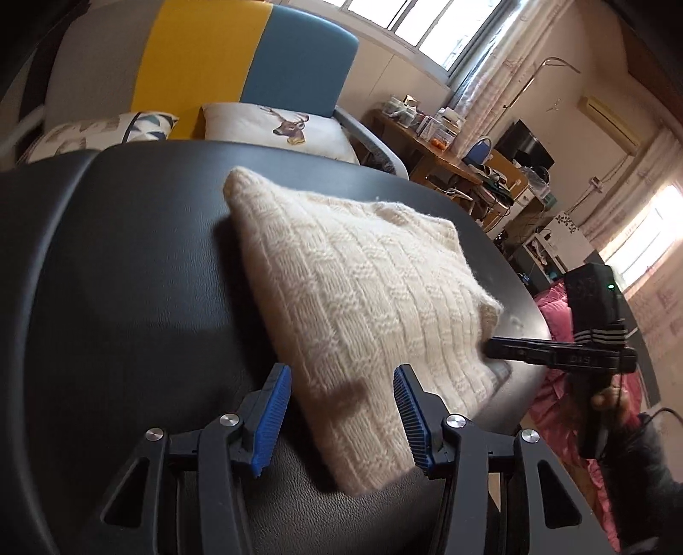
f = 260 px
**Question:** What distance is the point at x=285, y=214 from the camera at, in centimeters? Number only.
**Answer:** 18.5

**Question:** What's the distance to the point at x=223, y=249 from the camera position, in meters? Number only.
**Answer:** 0.222

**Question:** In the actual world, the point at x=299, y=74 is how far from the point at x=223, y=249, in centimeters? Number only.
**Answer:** 86.5

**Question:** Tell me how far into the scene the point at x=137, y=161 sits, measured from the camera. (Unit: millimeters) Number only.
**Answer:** 240

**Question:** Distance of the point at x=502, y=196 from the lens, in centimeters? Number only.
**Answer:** 150.5

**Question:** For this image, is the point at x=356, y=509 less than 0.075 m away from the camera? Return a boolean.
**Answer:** False

